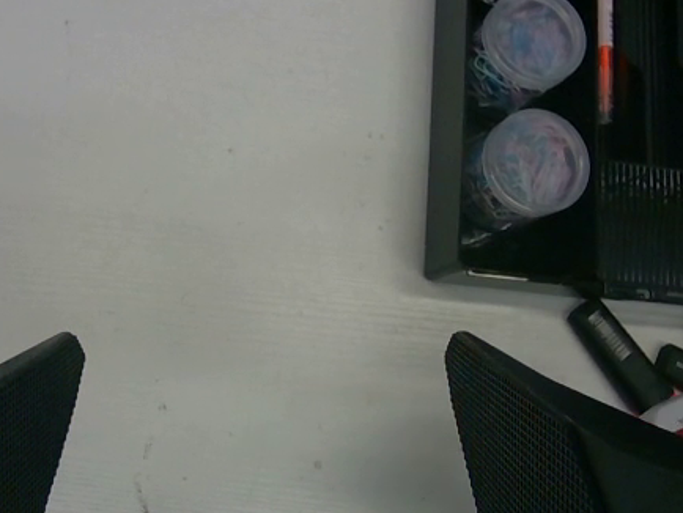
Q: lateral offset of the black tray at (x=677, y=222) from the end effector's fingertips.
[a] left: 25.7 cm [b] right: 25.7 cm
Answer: [b] right: 25.7 cm
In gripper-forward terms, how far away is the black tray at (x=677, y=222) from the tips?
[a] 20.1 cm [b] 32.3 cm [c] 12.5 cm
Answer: [a] 20.1 cm
